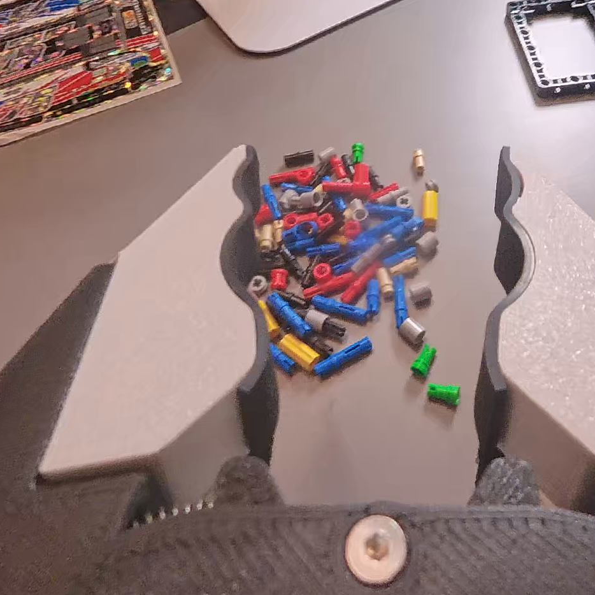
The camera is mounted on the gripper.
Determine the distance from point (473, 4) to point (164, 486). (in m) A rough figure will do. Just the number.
0.35

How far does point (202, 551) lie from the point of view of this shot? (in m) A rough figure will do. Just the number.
0.06

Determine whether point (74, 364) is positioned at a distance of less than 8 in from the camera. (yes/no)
Yes.

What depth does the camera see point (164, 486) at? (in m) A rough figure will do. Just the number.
0.07

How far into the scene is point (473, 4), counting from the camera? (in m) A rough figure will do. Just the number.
0.30

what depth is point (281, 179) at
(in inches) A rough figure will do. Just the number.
10

